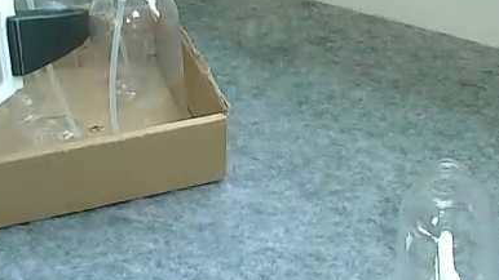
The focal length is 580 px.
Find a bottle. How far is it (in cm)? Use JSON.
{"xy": [135, 22], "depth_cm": 25.9}
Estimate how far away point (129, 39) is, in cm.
26.3
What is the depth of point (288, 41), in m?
0.419
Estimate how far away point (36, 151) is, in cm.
25.6
